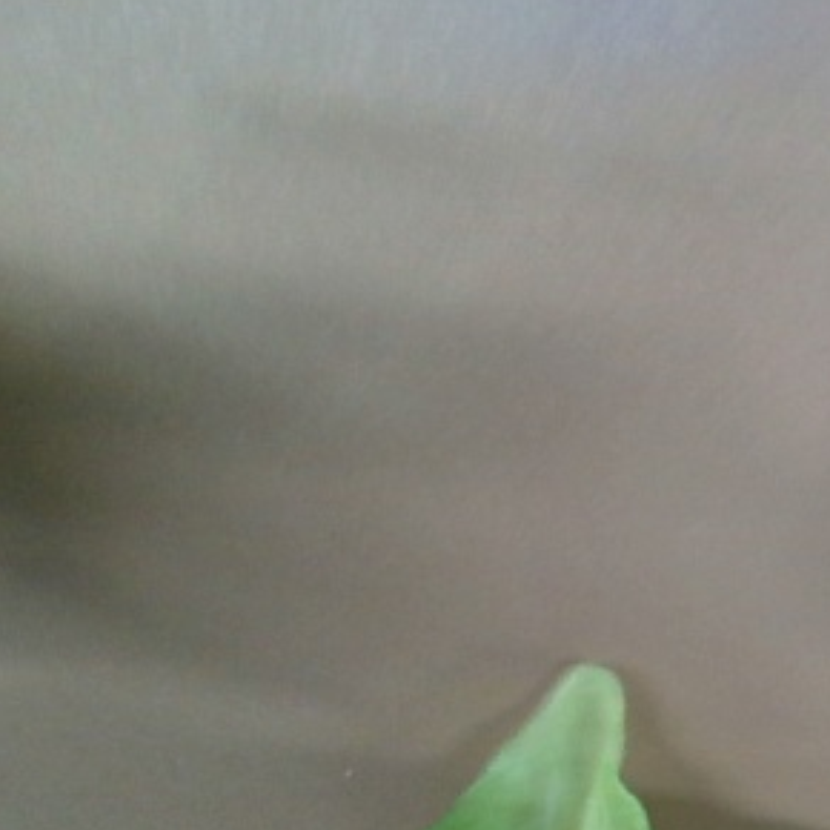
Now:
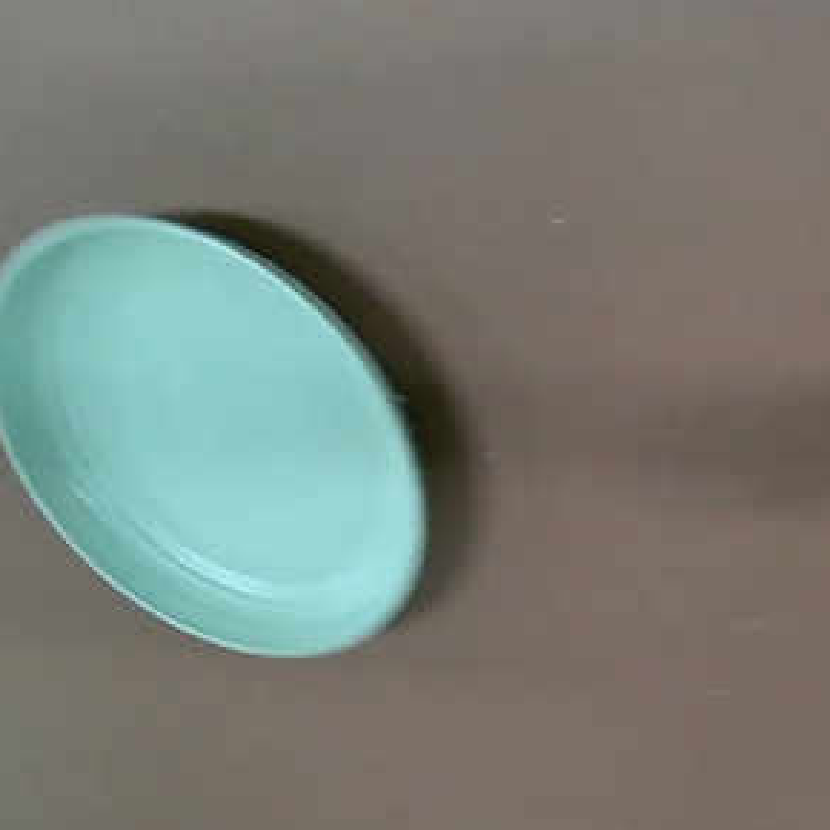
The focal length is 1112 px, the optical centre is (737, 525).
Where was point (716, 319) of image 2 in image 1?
out of view
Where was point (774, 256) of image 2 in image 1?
out of view
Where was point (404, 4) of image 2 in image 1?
out of view
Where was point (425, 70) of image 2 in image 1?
out of view
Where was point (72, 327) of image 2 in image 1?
out of view
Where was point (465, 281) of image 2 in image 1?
out of view
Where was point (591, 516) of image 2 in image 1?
out of view
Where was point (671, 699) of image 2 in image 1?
out of view
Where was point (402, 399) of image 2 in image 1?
out of view
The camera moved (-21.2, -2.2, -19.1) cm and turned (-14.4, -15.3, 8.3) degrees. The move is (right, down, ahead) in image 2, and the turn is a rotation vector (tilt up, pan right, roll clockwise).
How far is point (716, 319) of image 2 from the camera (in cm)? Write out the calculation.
Match in image 1: out of view, so can't triangulate
Depth ≈ 39.2 cm
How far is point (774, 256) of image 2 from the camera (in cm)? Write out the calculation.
Match in image 1: out of view, so can't triangulate
Depth ≈ 37.5 cm
